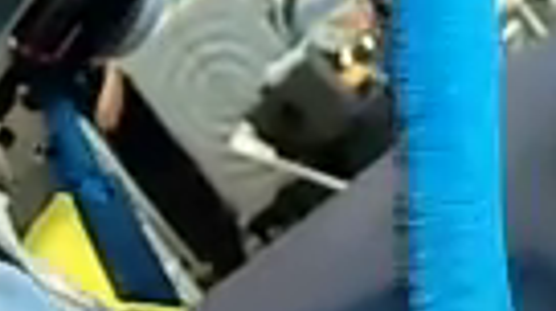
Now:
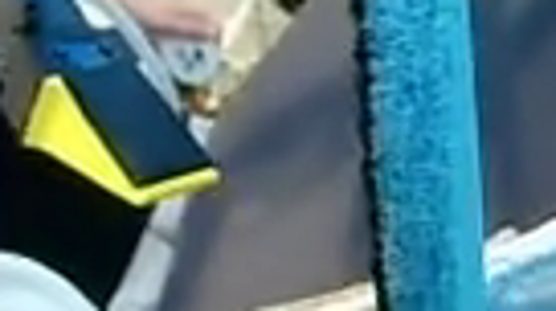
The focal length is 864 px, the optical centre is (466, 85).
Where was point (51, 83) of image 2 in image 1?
[61, 199]
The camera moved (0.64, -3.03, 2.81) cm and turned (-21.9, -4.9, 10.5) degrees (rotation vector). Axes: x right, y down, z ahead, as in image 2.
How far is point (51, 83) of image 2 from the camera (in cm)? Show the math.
Same point in image 1: (61, 199)
Lens distortion: too large to triangulate
Depth by eye ≈ 16.1 cm
